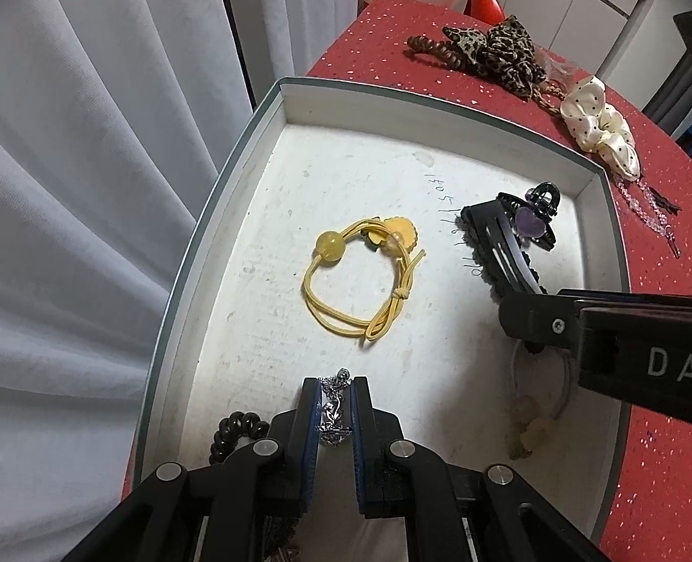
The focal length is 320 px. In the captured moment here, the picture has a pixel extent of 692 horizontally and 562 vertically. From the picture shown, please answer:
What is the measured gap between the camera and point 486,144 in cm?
16.4

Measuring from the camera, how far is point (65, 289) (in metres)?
0.21

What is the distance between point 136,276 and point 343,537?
12.50 inches

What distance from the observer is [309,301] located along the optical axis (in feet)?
0.46

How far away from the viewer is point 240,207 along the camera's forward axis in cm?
14.9

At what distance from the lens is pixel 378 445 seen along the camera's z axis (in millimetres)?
78

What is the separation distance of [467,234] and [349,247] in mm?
62

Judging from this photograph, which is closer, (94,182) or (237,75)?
(94,182)

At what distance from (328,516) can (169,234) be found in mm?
339

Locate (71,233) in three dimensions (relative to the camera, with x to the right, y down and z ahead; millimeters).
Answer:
(-222, -45, 183)

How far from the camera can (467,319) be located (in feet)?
0.46

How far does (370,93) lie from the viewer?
0.15m

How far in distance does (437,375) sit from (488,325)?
0.116 feet

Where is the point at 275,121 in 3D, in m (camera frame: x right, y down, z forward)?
(-0.040, -0.094, 0.165)

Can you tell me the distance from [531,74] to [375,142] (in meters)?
0.18

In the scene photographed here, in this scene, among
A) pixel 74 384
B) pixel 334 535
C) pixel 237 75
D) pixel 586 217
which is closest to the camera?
pixel 334 535

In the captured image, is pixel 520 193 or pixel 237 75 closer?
pixel 520 193

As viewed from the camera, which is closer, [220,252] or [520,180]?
[220,252]

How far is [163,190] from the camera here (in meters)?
0.28

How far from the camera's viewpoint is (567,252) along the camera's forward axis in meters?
0.16

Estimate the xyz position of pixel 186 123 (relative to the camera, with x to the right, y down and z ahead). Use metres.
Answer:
(-0.173, -0.179, 0.287)

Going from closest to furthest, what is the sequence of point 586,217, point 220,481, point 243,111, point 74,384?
point 220,481, point 586,217, point 74,384, point 243,111

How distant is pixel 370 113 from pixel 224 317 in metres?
0.14
